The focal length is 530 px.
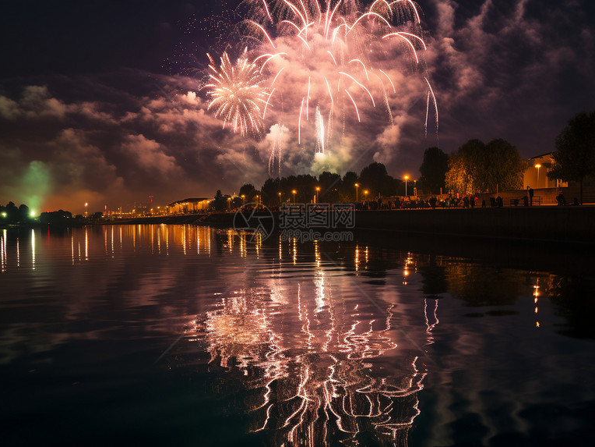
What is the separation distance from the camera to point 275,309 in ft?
49.1

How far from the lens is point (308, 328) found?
1218 centimetres

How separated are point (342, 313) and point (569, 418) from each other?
7.75 m

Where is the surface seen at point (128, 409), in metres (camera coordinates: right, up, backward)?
(-2.32, -2.54, -7.19)

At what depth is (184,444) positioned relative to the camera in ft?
20.4

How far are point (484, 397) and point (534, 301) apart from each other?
927cm

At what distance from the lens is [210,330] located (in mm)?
12191

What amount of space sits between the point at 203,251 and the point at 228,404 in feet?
114

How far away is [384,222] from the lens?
70.7 metres

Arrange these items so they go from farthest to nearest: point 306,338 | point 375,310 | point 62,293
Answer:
1. point 62,293
2. point 375,310
3. point 306,338

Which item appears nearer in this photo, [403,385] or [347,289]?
[403,385]

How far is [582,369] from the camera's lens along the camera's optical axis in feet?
28.9

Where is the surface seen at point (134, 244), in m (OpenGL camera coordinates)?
(-17.03, -2.20, -54.93)

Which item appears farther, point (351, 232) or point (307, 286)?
point (351, 232)

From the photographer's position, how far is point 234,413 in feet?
23.0

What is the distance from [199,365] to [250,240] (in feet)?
164

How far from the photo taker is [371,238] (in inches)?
2203

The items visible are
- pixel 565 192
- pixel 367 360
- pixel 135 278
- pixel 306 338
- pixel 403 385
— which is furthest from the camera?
pixel 565 192

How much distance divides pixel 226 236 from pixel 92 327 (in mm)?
58632

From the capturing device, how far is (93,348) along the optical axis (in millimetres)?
10601

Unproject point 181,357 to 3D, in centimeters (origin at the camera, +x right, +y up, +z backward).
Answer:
(-214, -248, -973)

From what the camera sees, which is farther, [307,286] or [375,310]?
[307,286]

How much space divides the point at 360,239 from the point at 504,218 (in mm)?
15314
